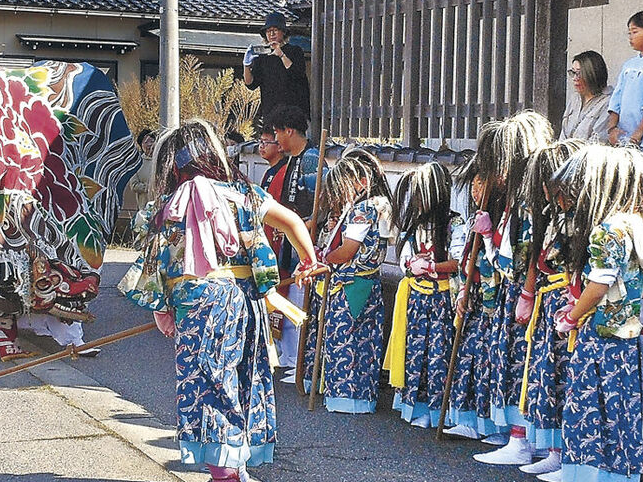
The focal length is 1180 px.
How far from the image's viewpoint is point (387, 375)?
823cm

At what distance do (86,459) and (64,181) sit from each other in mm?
3620

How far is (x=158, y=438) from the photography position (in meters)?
6.64

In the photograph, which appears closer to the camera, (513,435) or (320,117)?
(513,435)

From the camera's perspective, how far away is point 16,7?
20.5 metres

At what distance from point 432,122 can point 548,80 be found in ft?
4.27

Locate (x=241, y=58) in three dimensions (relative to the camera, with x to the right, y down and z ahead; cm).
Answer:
(-151, -345, 2231)

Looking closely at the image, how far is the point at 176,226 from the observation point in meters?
5.34

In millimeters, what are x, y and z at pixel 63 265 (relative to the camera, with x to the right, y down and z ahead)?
(-2008, 191, 9126)

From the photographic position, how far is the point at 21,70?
9.42m

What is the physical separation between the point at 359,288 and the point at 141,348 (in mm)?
2670

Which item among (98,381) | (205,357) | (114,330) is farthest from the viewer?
(114,330)

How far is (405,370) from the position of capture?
6.96 m

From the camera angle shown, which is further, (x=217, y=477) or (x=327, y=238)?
(x=327, y=238)

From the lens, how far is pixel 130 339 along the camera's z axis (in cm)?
958

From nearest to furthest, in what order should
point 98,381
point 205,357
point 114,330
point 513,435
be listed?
point 205,357
point 513,435
point 98,381
point 114,330

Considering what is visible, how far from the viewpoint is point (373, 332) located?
24.0ft

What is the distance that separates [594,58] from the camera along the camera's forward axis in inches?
285

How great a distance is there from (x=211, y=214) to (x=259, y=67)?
16.7 feet

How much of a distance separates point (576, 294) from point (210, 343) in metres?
1.74

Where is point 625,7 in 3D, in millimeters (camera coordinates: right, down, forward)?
(2794, -2148, 11011)

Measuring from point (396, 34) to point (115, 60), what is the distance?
13.7m

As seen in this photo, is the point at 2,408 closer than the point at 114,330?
Yes
